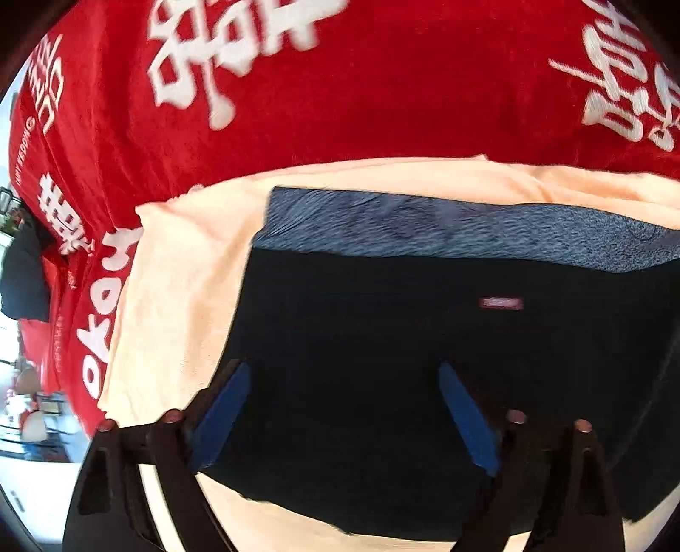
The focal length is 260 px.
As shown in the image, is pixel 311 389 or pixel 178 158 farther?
pixel 178 158

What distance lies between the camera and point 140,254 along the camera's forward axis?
217 mm

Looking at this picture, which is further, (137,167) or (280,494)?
(137,167)

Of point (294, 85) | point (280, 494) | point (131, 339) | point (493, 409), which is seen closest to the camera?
point (493, 409)

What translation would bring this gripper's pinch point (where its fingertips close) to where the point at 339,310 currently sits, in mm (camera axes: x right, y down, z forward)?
(-2, -23, 16)

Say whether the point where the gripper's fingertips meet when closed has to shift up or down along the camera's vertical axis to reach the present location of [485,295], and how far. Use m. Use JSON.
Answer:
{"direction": "up", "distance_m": 0.031}

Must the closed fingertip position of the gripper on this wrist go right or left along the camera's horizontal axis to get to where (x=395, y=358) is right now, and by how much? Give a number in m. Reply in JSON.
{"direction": "right", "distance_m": 0.027}

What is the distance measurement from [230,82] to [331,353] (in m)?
0.202

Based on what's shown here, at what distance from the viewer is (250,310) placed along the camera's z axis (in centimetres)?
16.0

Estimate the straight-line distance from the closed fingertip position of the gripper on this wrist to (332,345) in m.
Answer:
0.011

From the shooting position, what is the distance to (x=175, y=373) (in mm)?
157

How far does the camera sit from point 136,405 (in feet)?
0.507

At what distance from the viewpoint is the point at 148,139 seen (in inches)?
6.70

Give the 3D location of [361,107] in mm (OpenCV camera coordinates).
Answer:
(13, -133, 159)

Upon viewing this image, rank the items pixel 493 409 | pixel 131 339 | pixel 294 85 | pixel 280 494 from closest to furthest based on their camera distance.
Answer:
pixel 493 409 < pixel 280 494 < pixel 294 85 < pixel 131 339

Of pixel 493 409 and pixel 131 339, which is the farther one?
pixel 131 339

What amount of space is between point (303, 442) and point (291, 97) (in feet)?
0.728

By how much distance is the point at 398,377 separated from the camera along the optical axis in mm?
125

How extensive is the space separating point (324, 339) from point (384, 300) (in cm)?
3.9

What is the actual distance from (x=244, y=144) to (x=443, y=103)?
0.167 metres

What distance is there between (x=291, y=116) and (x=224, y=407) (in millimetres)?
197

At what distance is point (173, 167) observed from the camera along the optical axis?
0.209 meters

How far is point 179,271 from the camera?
0.189m

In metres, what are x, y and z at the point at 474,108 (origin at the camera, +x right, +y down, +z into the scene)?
(0.098, -0.134, 0.142)

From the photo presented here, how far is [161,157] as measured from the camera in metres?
0.194

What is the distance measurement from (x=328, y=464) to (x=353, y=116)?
22.4 centimetres

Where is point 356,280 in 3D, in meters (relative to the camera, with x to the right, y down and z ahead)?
(0.008, -0.005, 0.154)
